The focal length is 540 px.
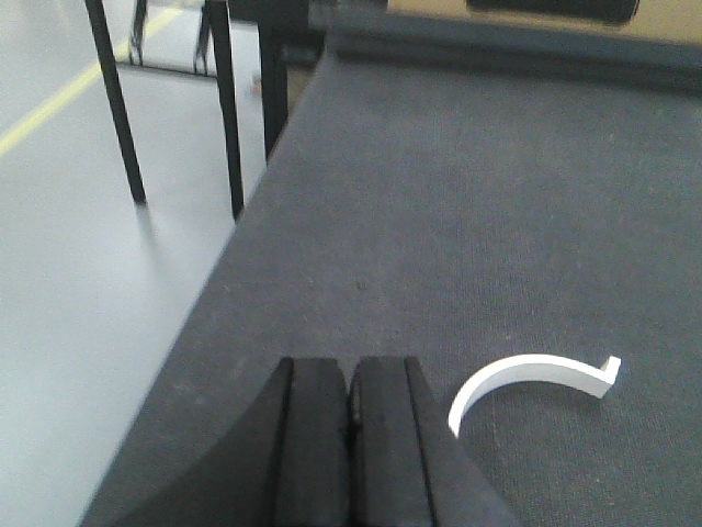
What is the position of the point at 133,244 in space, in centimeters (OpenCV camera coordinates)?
(-64.9, 1.7, 172.3)

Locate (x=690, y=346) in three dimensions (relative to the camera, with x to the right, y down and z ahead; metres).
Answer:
(0.296, 0.090, 0.458)

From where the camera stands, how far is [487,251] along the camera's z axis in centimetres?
53.8

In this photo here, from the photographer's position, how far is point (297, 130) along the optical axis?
0.715 metres

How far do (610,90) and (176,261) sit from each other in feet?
4.187

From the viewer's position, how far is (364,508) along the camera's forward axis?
0.232 feet

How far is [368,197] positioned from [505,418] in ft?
0.937

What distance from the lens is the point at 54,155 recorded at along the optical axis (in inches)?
81.98

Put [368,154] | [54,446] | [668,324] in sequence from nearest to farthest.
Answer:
[668,324]
[368,154]
[54,446]

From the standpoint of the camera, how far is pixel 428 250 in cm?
53.5

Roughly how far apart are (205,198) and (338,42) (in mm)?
1140

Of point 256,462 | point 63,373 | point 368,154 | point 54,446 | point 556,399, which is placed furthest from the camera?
point 63,373

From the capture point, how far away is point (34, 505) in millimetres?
1087

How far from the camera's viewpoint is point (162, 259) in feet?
5.501

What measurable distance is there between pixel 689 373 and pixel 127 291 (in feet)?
4.783

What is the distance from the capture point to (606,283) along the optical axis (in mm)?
511

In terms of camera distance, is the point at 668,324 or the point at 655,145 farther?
the point at 655,145

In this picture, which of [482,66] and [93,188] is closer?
[482,66]

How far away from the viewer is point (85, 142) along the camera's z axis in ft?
7.073

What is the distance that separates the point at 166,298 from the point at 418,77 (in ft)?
3.412

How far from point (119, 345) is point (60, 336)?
177 millimetres

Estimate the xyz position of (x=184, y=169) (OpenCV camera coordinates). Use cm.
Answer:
(-57.0, -25.8, 202.0)
